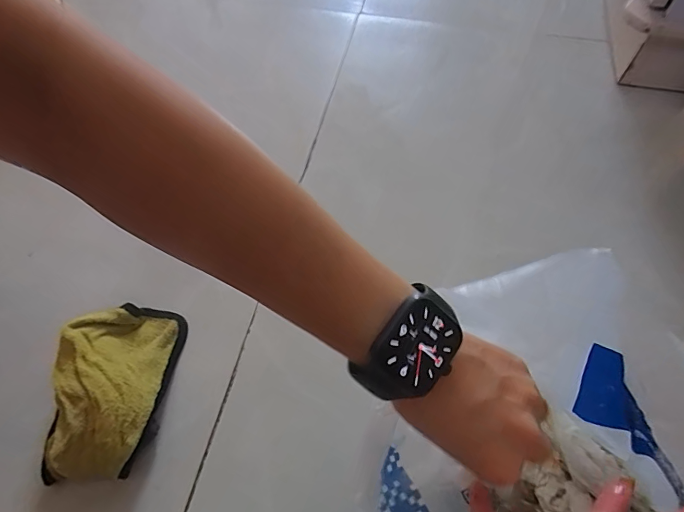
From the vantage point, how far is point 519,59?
0.645 metres

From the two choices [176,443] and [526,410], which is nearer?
[526,410]

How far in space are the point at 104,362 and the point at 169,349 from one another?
0.060 meters

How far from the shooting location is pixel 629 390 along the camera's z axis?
272 millimetres

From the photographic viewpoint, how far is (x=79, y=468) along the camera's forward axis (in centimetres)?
33.9

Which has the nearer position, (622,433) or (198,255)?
(198,255)

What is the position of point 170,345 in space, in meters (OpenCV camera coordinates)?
(-0.170, 0.089, 0.419)

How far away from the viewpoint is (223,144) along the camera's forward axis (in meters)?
0.196

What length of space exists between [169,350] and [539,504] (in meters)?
0.350

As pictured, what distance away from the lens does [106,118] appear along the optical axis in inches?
7.23

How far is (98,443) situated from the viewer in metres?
0.340

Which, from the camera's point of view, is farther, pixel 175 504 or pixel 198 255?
pixel 175 504

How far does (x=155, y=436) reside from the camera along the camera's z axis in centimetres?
37.9

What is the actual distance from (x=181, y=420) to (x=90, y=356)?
9.9 centimetres

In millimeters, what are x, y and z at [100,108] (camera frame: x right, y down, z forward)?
(-104, -64, 181)

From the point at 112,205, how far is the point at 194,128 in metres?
0.056

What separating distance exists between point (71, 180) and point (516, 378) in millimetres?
249

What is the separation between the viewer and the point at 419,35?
659 millimetres

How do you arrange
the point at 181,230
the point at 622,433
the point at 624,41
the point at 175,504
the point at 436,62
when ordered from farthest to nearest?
the point at 436,62 → the point at 624,41 → the point at 175,504 → the point at 622,433 → the point at 181,230

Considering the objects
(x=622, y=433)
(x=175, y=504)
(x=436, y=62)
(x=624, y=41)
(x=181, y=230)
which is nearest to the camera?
(x=181, y=230)

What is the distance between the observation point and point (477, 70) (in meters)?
0.609

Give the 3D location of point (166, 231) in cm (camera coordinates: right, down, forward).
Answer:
(-8.7, -1.2, 20.9)

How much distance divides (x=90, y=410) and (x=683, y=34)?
74.2cm
